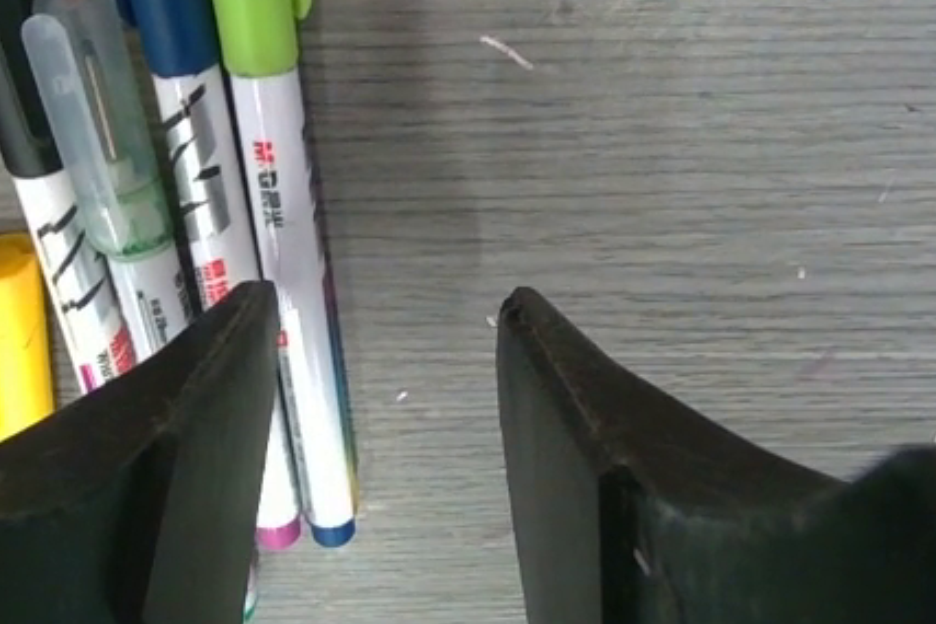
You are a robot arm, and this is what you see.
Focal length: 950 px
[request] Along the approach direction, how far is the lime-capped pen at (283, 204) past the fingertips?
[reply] 1.2 cm.
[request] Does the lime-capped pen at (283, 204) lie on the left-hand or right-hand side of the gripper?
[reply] Left.
